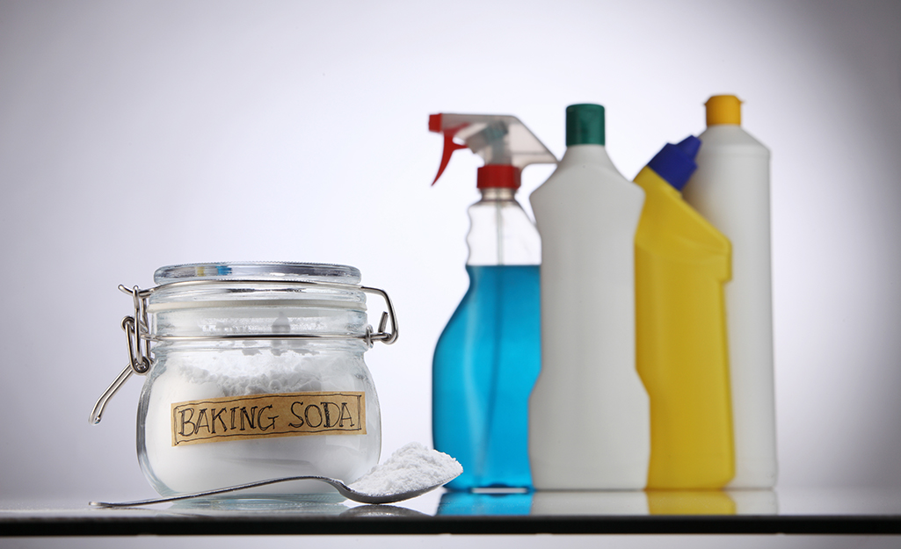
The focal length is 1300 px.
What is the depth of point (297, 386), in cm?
77.6
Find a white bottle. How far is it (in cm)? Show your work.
Pixel: (750, 285)
Opposite edges: (725, 96), (760, 487)
Apparent size = sqrt((760 - 725)**2 + (487 - 96)**2) = 393 px
True size ~ 25.7 cm
Distance = focal length * true size / apparent size = 1300 * 25.7 / 393 = 85.0 cm
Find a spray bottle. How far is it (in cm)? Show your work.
Pixel: (491, 310)
Opposite edges: (485, 486), (499, 116)
Apparent size = sqrt((499 - 485)**2 + (486 - 116)**2) = 370 px
True size ~ 24.3 cm
Distance = focal length * true size / apparent size = 1300 * 24.3 / 370 = 85.4 cm
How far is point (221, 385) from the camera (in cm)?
77.1
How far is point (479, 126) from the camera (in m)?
0.871
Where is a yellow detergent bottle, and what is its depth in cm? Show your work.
Pixel: (681, 328)
Opposite edges: (668, 144), (694, 487)
Apparent size = sqrt((694 - 668)**2 + (487 - 144)**2) = 344 px
True size ~ 22.1 cm
Distance = focal length * true size / apparent size = 1300 * 22.1 / 344 = 83.5 cm
